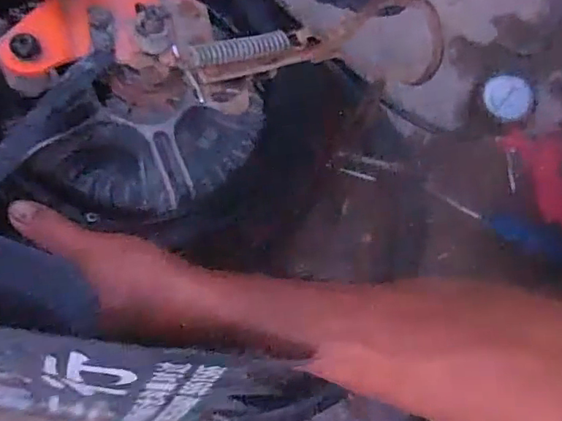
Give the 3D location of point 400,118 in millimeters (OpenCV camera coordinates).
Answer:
(144, -108, 636)

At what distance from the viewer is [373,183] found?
0.625 metres

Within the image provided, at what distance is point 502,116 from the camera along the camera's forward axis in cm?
63.3

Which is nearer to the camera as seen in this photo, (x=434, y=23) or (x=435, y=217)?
(x=434, y=23)

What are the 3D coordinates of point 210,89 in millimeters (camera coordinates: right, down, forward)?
(-48, -82, 372)

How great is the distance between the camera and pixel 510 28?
69.5 centimetres

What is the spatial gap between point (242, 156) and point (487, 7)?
473mm

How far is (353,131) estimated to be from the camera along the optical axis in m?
0.630

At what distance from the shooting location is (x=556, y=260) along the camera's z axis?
1.867ft

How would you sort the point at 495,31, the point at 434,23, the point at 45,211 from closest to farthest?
the point at 45,211 < the point at 434,23 < the point at 495,31

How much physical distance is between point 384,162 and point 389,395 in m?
0.383

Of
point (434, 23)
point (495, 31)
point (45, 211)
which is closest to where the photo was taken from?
point (45, 211)

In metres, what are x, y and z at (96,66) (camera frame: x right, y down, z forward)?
(-0.119, -0.092, 0.353)

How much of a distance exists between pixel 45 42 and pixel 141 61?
5.9 cm

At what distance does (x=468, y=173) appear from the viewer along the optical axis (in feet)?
2.041

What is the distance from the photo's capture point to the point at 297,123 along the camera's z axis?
2.043ft

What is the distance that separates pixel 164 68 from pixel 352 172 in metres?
0.304

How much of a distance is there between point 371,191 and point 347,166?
42 mm

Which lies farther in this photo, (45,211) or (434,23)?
(434,23)

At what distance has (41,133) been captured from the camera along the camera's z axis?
1.229ft

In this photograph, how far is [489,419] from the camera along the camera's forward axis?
0.872ft

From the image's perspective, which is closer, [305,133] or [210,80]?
[210,80]

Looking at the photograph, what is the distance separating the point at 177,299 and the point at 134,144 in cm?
14.5
